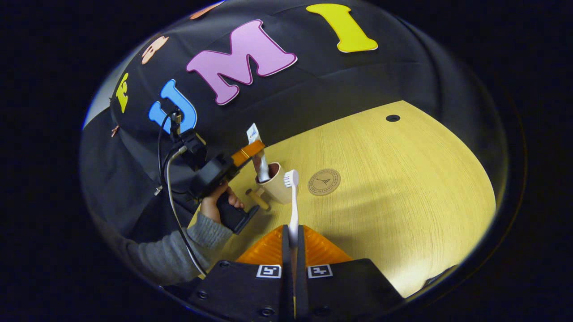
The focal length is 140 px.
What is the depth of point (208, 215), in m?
0.195
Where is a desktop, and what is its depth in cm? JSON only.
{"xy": [402, 192], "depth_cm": 20.7}
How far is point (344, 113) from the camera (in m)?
0.540
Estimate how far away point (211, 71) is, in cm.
37.1
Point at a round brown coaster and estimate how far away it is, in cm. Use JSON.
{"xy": [324, 181], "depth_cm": 34.7}
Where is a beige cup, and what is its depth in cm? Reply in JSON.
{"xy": [276, 185], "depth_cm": 30.9}
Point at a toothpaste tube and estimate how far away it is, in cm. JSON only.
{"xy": [261, 167], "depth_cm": 31.6}
